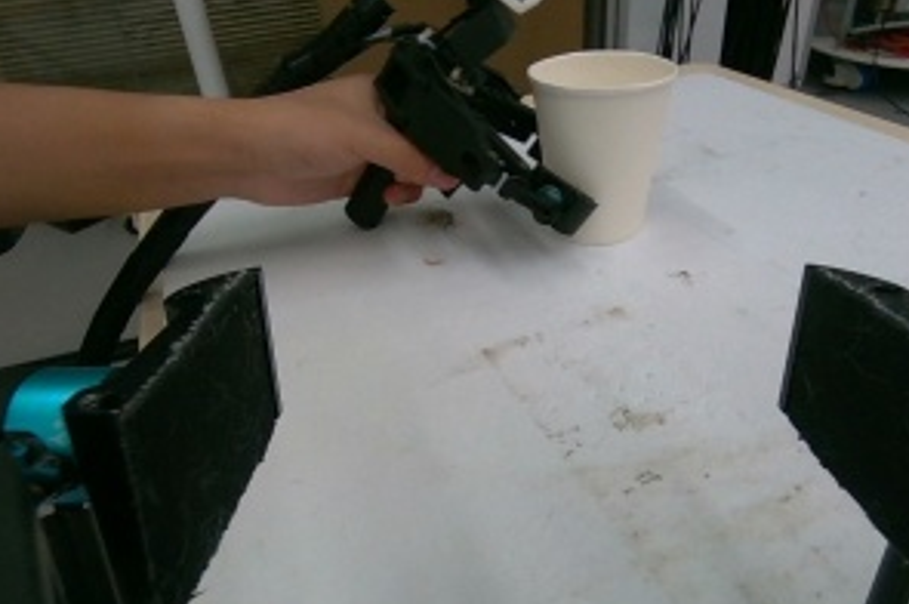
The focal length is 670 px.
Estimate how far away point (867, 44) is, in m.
2.64
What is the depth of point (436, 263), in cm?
38.3
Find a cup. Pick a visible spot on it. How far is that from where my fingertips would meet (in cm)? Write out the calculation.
Where the fingertips would meet: pixel (530, 380), depth ≈ 11.2 cm
Cup: pixel (580, 115), depth ≈ 34.1 cm
Ahead = object depth - fingertip depth = 34.1 - 11.2 = 22.9 cm
Right of the fingertips ≈ 4.4 cm
Down from the fingertips ≈ -12.1 cm
Total distance = sqrt(ahead^2 + right^2 + down^2) = sqrt(22.9^2 + 4.4^2 + (-12.1)^2) = 26.3 cm
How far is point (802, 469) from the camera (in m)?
0.24
